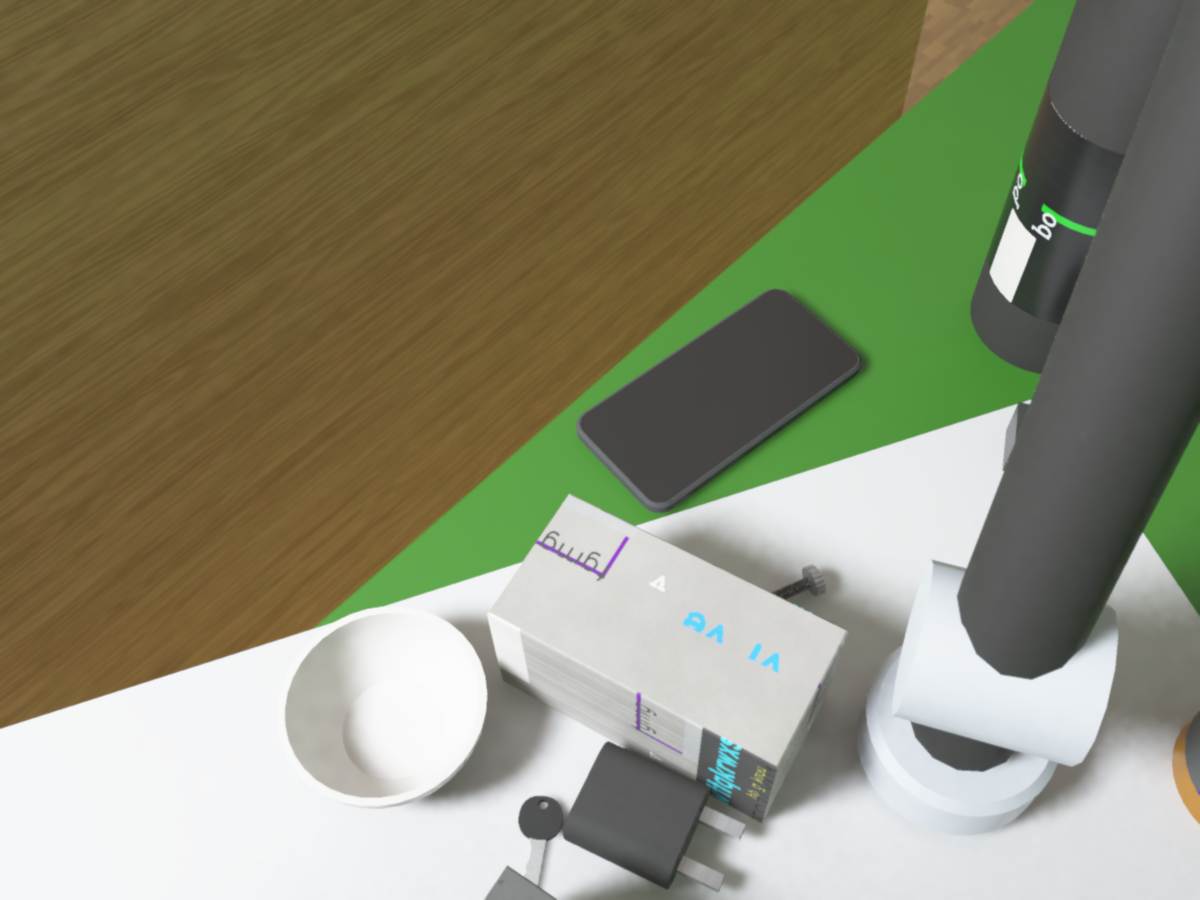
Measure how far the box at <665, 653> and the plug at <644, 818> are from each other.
6.9cm.
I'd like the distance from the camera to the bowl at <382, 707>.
54.2cm.
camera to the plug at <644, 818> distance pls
49.4cm.
